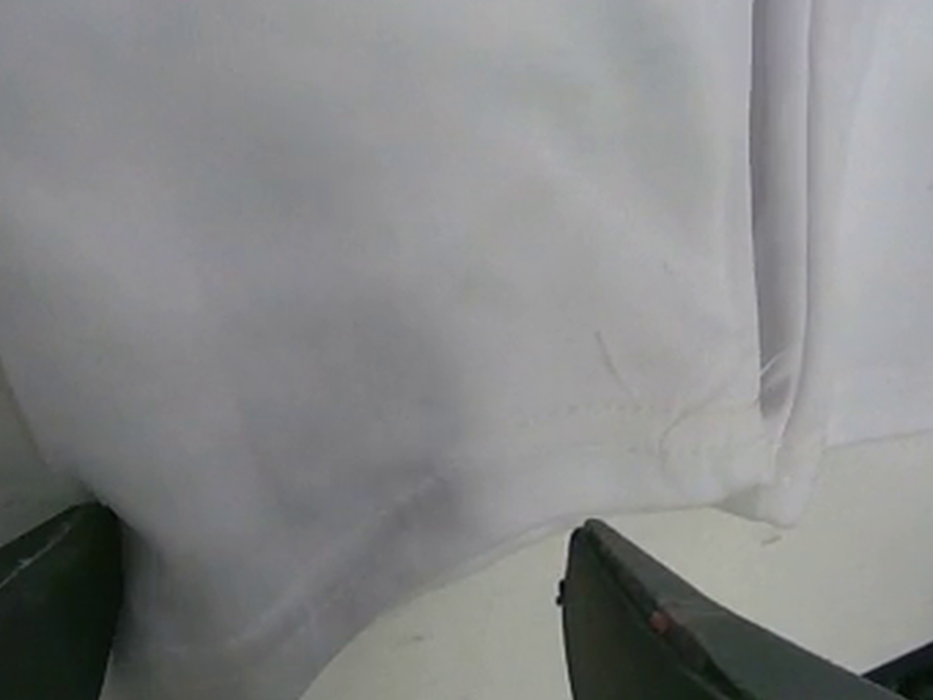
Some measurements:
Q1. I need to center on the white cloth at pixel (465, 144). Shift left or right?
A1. right

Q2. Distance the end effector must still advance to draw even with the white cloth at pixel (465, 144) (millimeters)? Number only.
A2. 52

